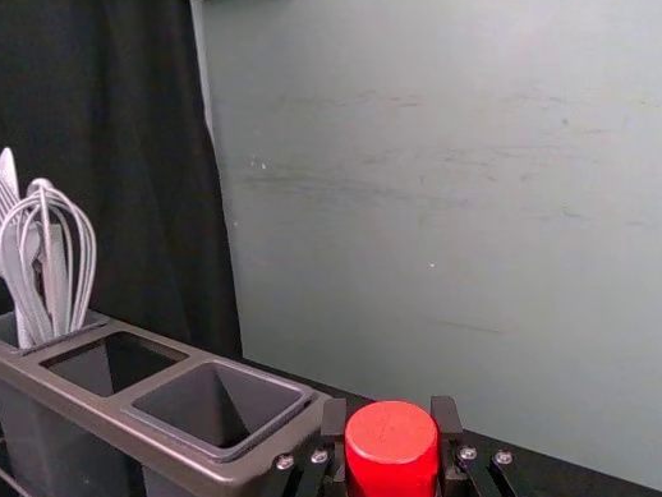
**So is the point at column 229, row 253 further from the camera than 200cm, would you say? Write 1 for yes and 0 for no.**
0

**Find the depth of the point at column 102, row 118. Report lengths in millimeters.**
845mm

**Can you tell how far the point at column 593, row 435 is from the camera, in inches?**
26.9in

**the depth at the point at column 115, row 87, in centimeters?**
84.3cm

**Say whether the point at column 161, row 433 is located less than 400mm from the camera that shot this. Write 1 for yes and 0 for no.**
1

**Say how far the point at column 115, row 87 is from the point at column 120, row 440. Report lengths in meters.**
0.778m

